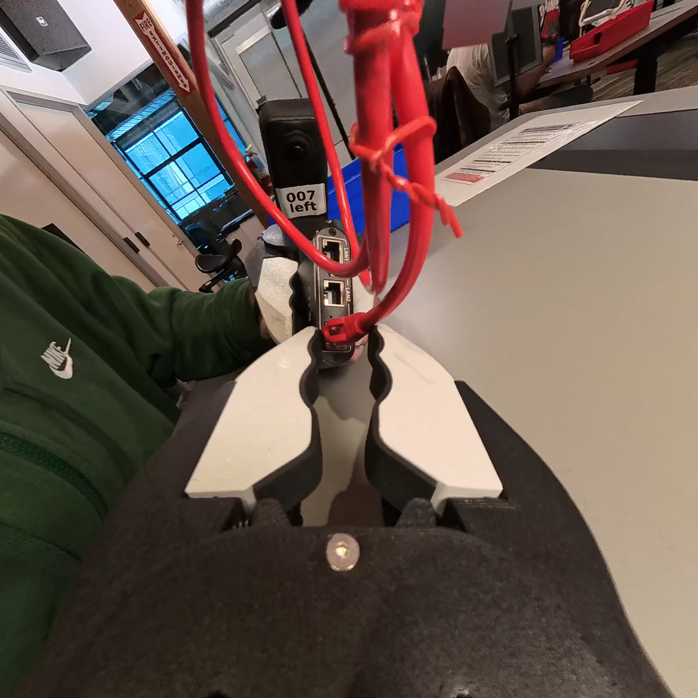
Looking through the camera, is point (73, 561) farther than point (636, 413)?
Yes

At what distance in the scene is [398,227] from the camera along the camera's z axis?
0.496 meters

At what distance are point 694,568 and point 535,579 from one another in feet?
0.386

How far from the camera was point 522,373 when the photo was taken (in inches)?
7.55

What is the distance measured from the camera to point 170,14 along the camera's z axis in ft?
10.047

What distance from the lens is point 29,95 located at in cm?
245.1

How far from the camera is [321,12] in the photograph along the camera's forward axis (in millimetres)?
4429

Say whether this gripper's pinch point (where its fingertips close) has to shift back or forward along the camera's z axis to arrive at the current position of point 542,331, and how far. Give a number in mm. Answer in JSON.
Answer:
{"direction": "forward", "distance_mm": 63}

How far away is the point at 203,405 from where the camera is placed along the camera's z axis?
36.2 cm

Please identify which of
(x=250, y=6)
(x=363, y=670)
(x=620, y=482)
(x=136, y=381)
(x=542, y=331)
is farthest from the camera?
(x=250, y=6)

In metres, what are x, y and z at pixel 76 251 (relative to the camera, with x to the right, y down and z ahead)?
(-0.296, -0.106, 0.318)

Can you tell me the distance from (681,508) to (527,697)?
0.450 feet

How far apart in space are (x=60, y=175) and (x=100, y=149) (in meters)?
1.110

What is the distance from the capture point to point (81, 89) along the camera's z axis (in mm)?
3136

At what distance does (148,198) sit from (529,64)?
12.844 ft

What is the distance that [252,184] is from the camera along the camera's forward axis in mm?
130

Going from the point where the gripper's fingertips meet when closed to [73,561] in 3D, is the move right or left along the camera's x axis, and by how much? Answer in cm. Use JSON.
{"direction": "left", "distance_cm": 20.0}

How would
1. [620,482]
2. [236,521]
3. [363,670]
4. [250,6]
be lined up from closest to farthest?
[363,670]
[236,521]
[620,482]
[250,6]

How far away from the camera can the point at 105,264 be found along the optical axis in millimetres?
2529

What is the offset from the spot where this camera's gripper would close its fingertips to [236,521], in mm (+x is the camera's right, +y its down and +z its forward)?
(-22, 45, -83)

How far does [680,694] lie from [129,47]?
194.43 inches

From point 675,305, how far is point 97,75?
16.366 ft

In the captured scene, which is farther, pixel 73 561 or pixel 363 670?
pixel 73 561

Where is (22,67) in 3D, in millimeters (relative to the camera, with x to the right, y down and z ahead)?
(-2841, -2452, 2547)

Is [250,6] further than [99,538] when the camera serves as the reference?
Yes

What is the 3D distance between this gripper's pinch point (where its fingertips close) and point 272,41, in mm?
6697

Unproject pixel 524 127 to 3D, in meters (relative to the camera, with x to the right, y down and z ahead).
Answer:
(0.343, -0.433, 0.571)
